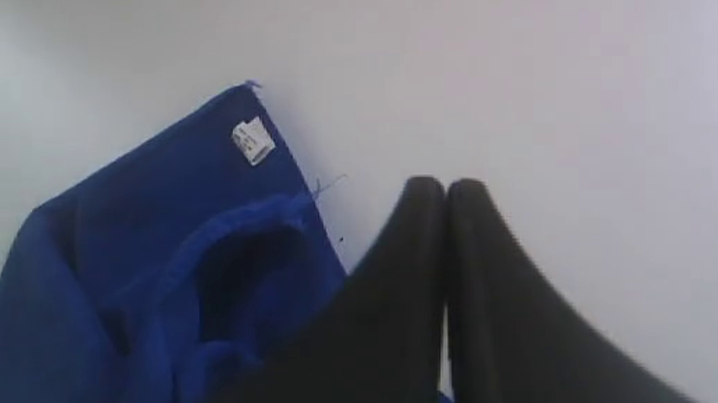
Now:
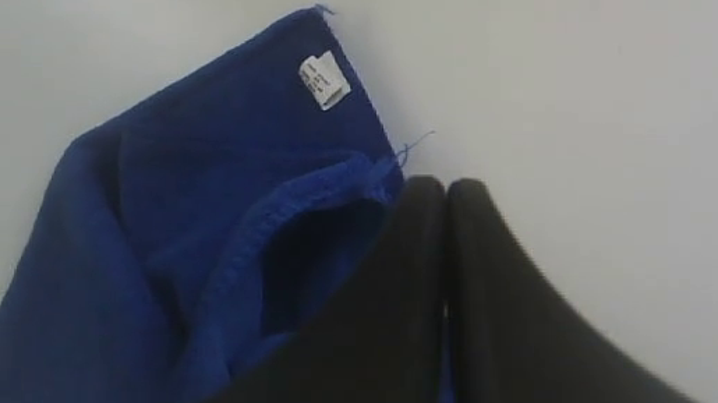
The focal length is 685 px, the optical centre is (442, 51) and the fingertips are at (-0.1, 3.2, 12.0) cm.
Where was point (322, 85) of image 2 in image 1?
[251, 145]
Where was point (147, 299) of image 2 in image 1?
[97, 328]
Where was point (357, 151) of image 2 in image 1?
[279, 193]
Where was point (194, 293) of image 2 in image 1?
[140, 304]
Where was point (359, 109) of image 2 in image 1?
[281, 161]
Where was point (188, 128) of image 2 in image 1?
[135, 189]
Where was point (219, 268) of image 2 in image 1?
[162, 278]
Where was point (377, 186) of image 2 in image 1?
[295, 216]
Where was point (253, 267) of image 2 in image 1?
[191, 280]
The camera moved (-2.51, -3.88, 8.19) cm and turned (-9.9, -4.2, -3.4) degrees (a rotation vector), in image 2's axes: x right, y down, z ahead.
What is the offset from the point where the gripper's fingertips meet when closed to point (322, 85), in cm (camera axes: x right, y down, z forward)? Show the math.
Match in image 1: (251, 145)
Lens distortion: small
With the camera's turn undone = (251, 145) rotated by (9.9, 4.2, 3.4) degrees = (304, 16)
Disparity in y = 16 − 85 = -69 px
Pixels from centre = 16 − 51 = -35 px
Depth = (focal length × move down − pixels from centre × move ahead) ÷ disparity = (685 × (-3.88) − (-35) × 8.19) ÷ (-69) = (-2657.8 − (-286.65)) ÷ (-69) = -2371.15 ÷ (-69) = 34.4 cm
Right of the camera = (x − centre x) × depth ÷ focal length = (322 − 442) × 34.4 ÷ 685 = -6.0 cm
Down from the camera = (y − centre y) × depth ÷ focal length = (85 − 51) × 34.4 ÷ 685 = 1.7 cm
From the fingertips = (right, down, depth) − fingertips = (-6.0, 1.7, 34.4) − (-0.1, 3.2, 12.0) = (-5.9, -1.5, 22.4) cm
Between the fingers? no
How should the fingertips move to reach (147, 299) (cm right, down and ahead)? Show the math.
Match in image 1: (97, 328)
Lens distortion: small
With the camera's turn undone = (97, 328) rotated by (9.9, 4.2, 3.4) degrees = (162, 174)
Disparity in y = 174 − 299 = -125 px
Pixels from centre = 174 − 51 = 123 px
Depth = (focal length × move down − pixels from centre × move ahead) ÷ disparity = (685 × (-3.88) − 123 × 8.19) ÷ (-125) = (-2657.8 − 1007.37) ÷ (-125) = -3665.17 ÷ (-125) = 29.3 cm
Right of the camera ≈ -12.5 cm
Down from the camera ≈ 10.5 cm
From the fingertips = (right, down, depth) − fingertips = (-12.5, 10.5, 29.3) − (-0.1, 3.2, 12.0) = (-12.4, 7.3, 17.3) cm
Between the fingers? no
